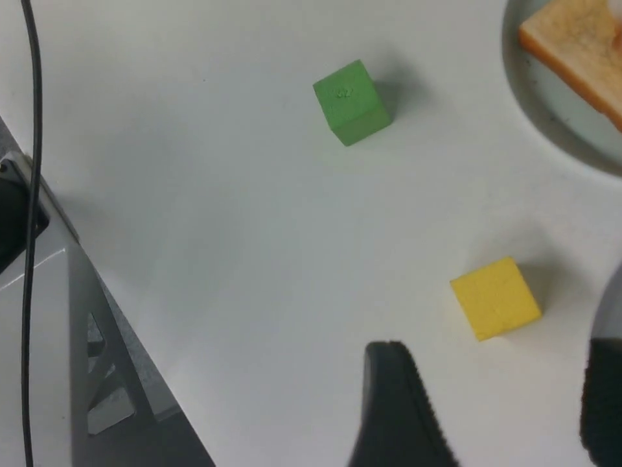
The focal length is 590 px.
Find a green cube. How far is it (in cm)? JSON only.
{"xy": [357, 117], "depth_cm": 37.2}
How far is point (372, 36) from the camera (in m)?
0.415
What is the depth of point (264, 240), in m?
0.419
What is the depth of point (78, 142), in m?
0.511
